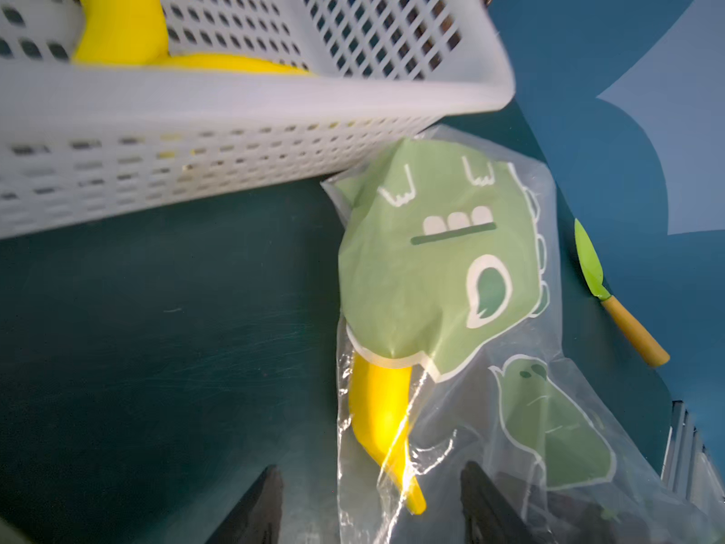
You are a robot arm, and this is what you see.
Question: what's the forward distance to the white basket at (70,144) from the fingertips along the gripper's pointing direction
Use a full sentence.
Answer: For the fingertips to be even with the white basket, the arm must advance 0.9 inches.

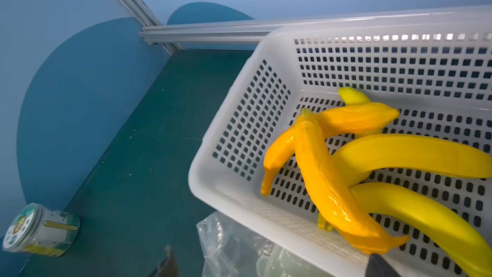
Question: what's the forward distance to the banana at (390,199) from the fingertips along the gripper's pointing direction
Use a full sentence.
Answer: For the fingertips to be even with the banana at (390,199), the arm must advance 5.0 inches.

